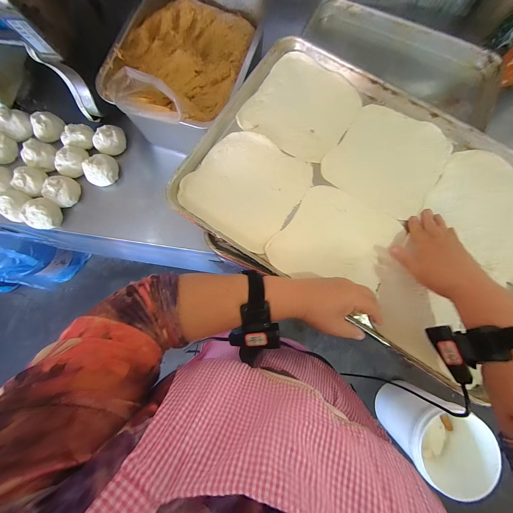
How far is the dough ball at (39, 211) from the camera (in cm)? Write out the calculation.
Edges: (21, 213), (62, 213)
Actual size ≈ 9.3 cm
Size in pixels = 62 − 21 = 41 px
Focal length ≈ 220 px
Distance = focal length × actual size / size in pixels = 220 × 9.3 / 41 = 49.9 cm
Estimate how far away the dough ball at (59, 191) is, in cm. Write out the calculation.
Edges: (41, 191), (81, 191)
Actual size ≈ 9.3 cm
Size in pixels = 81 − 41 = 40 px
Distance = focal length × actual size / size in pixels = 220 × 9.3 / 40 = 51.2 cm
